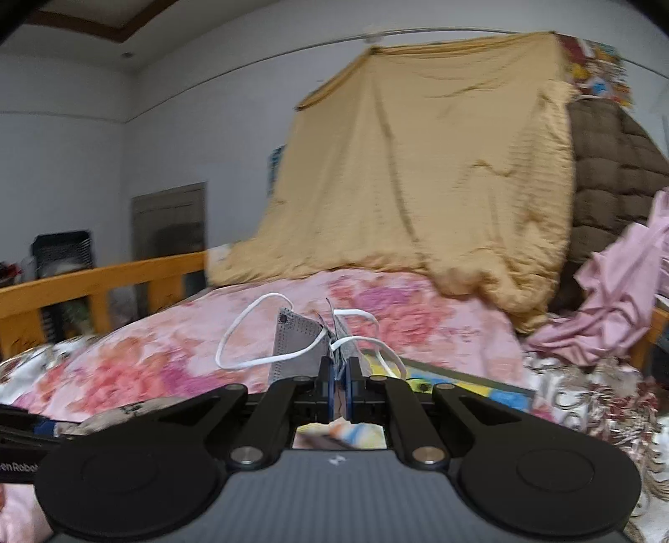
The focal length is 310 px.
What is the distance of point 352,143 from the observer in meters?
1.069

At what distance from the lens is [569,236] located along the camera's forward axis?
0.593 metres

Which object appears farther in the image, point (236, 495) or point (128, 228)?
point (128, 228)

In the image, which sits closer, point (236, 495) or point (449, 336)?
point (236, 495)

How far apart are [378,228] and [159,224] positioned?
1667 mm

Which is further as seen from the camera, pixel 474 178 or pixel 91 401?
pixel 474 178

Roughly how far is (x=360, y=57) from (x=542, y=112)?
2.930 ft

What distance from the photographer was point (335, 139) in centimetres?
119.0

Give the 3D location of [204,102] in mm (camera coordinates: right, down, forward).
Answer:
(-843, -1179, 1558)

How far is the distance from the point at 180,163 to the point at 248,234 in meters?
0.779

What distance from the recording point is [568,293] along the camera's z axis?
2.093ft

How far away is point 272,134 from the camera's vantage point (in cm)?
142.2

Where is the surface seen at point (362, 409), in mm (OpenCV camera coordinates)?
(8, 38, 92)

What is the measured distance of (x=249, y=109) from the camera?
144.6cm

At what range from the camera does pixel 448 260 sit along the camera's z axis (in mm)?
742

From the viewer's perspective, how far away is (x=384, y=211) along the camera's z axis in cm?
98.2

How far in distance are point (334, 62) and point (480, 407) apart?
5.324 feet

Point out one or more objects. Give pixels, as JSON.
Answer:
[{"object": "grey face mask", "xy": [299, 347]}]
